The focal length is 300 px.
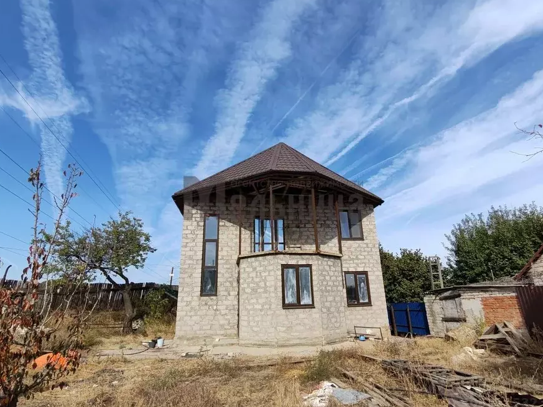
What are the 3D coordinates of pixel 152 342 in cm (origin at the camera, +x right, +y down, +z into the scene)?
(-435, 513, 1106)

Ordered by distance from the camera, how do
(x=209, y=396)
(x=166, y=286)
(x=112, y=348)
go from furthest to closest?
1. (x=166, y=286)
2. (x=112, y=348)
3. (x=209, y=396)

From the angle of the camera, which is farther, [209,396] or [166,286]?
[166,286]

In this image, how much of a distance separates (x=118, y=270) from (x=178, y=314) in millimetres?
5527

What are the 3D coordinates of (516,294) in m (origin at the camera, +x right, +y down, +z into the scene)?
(8.27, 3.10, 9.91)

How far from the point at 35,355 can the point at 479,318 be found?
12878 millimetres

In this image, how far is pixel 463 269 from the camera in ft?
78.4

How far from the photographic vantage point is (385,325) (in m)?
12.6

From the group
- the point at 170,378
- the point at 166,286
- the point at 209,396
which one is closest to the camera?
the point at 209,396

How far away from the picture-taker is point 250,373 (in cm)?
711

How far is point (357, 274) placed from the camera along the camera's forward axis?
1330 cm

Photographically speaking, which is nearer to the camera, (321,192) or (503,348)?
(503,348)

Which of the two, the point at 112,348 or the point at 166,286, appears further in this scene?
the point at 166,286

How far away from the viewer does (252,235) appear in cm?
1328

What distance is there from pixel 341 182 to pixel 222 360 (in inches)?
336

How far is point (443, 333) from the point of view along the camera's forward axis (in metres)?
12.2

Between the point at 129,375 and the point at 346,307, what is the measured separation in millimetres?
8572

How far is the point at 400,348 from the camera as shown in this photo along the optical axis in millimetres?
8554

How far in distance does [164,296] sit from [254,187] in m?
8.14

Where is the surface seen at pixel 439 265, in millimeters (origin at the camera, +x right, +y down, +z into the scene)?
(9601, 3551, 16945)

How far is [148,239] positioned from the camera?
671 inches

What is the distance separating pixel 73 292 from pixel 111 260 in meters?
13.2

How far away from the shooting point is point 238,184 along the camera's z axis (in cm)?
1247
